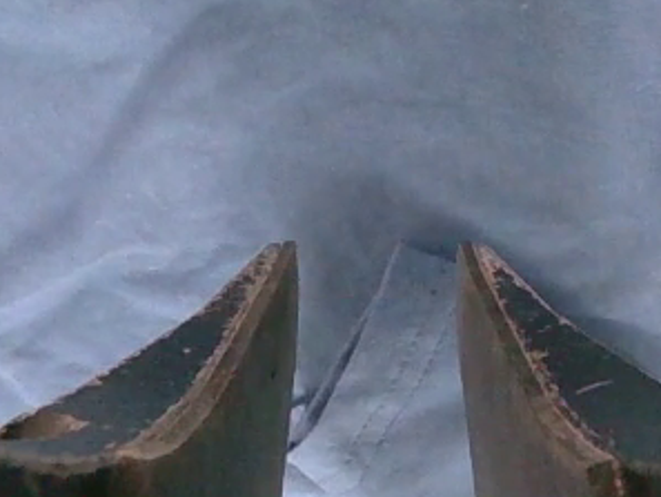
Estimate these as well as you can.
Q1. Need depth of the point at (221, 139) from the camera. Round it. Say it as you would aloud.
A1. twenty-three centimetres

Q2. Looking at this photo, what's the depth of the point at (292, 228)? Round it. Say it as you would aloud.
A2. twenty-four centimetres

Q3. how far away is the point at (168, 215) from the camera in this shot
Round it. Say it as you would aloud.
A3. twenty-five centimetres

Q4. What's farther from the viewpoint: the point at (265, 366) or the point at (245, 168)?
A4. the point at (245, 168)

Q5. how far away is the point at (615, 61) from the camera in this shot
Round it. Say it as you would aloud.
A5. eighteen centimetres

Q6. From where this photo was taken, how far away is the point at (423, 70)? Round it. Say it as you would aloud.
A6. twenty centimetres

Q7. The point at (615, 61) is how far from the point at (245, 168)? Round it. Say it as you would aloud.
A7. ten centimetres

